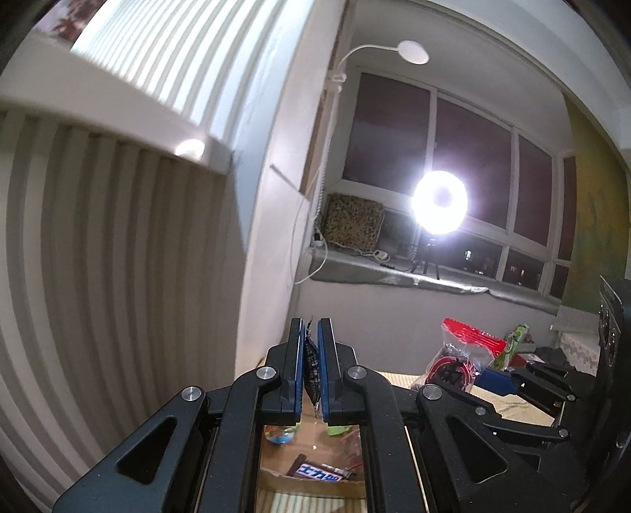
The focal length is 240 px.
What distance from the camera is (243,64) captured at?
23.1 cm

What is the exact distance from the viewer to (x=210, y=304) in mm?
282

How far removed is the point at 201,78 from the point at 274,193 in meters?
0.211

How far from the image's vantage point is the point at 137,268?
24.6cm

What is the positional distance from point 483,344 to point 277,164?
32.2 cm

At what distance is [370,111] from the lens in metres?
1.481

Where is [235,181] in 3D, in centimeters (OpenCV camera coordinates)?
(-8.5, -9.2, 25.4)

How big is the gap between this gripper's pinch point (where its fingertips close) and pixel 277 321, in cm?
59.6

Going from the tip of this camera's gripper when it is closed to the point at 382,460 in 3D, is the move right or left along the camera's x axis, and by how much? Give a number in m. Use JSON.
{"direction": "right", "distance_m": 0.017}

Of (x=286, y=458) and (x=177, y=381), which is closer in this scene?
(x=286, y=458)

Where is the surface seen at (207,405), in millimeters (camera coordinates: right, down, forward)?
(-34, 47, 65)

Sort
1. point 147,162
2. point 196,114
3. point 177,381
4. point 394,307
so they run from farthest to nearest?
point 394,307 → point 177,381 → point 196,114 → point 147,162

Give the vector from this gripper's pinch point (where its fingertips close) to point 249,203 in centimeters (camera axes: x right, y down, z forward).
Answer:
(-6.8, -9.9, 12.6)

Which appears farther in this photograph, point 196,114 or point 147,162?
point 196,114

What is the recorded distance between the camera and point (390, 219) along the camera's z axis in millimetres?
1548

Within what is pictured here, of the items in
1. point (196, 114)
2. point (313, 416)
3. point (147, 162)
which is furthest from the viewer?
point (313, 416)

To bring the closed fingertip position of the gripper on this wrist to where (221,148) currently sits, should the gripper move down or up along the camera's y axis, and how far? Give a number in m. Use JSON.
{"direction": "up", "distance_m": 0.154}

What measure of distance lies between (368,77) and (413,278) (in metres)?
1.588

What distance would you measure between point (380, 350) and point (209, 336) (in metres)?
0.819

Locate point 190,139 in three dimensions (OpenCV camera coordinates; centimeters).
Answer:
(-9.9, -10.1, 16.3)

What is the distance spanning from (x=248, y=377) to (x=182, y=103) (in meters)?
0.344

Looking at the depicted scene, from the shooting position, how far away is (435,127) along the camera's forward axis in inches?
57.10

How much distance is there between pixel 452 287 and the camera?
87.7cm

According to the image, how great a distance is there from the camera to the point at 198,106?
24.5 centimetres

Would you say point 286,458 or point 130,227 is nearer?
point 130,227

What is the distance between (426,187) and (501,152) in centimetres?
140.8

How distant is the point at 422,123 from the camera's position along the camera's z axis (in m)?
1.458
